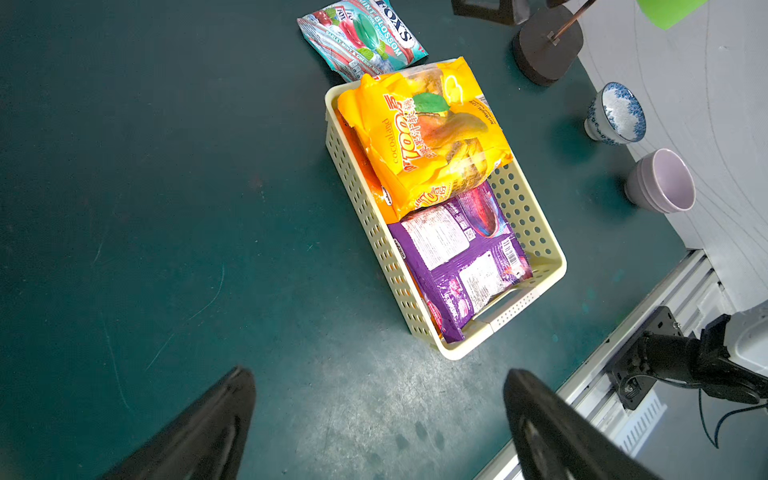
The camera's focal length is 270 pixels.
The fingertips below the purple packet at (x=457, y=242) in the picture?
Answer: Yes.
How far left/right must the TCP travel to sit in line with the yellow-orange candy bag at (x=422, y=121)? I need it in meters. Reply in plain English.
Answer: The arm's lateral step to align the jaws with the yellow-orange candy bag at (x=422, y=121) is 0.044 meters right.
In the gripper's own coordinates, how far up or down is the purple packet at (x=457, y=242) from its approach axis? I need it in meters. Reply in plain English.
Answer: The up/down offset of the purple packet at (x=457, y=242) from the tool axis, in the gripper frame, is 0.057 meters down.
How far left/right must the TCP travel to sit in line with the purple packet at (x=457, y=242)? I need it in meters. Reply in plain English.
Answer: The arm's lateral step to align the jaws with the purple packet at (x=457, y=242) is 0.086 meters right.
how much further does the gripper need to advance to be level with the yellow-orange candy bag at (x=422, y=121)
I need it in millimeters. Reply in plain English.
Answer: Looking down the gripper's axis, the fingertips are behind the yellow-orange candy bag at (x=422, y=121) by 230 millimeters.
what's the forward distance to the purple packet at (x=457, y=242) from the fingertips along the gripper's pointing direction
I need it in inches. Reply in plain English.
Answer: The along-axis distance from the fingertips to the purple packet at (x=457, y=242) works out to 7.9 inches.
